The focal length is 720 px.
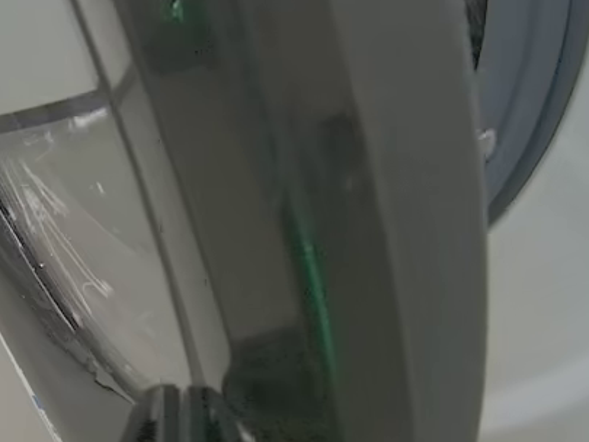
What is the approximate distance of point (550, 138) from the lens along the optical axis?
0.25 meters

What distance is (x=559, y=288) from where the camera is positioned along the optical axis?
26.7cm

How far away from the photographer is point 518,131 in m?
0.25

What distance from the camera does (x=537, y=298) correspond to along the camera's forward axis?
0.28m

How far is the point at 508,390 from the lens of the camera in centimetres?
29.1
